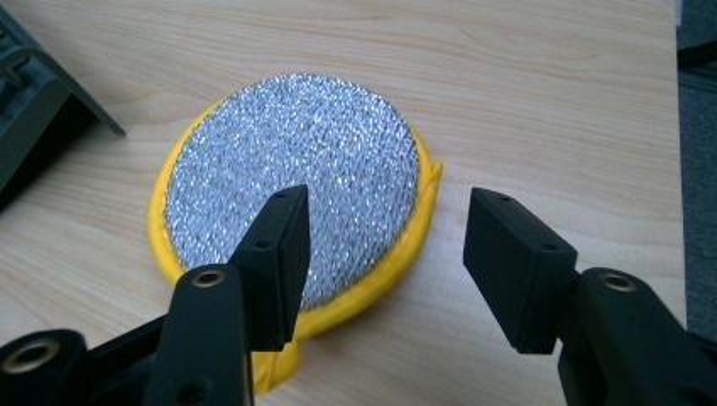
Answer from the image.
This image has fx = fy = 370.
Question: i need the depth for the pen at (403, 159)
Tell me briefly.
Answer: I can't find the pen in this picture.

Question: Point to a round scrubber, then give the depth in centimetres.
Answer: (325, 168), 14.8 centimeters

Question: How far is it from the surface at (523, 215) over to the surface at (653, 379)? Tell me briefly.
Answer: About 4.1 centimeters apart.

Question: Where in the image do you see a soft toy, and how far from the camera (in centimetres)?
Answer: I don't see any soft toy in this image.

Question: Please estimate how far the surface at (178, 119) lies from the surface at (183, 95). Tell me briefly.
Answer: About 1.7 centimeters.

